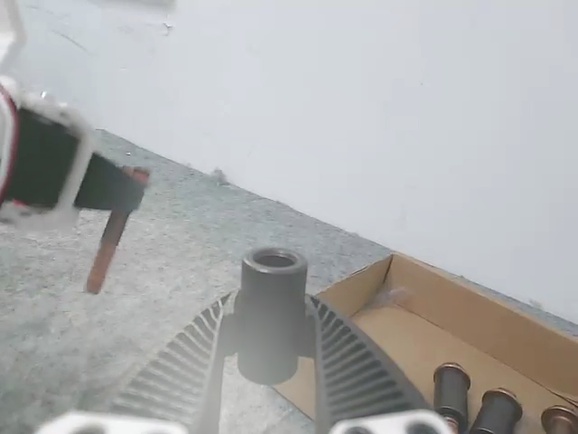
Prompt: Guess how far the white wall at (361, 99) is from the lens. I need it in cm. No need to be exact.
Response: 51 centimeters

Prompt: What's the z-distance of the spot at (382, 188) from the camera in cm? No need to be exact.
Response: 52 centimeters

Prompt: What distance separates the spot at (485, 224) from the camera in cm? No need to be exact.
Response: 48 centimeters

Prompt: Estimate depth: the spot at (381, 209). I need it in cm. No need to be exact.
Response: 52 centimeters

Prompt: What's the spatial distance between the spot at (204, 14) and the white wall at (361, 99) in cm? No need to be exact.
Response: 27 centimeters

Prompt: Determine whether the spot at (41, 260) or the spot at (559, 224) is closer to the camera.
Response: The spot at (41, 260)

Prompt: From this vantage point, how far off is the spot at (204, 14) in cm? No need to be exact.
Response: 59 centimeters

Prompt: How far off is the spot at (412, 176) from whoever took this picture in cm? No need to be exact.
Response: 50 centimeters

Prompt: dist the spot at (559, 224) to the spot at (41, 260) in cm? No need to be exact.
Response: 52 centimeters

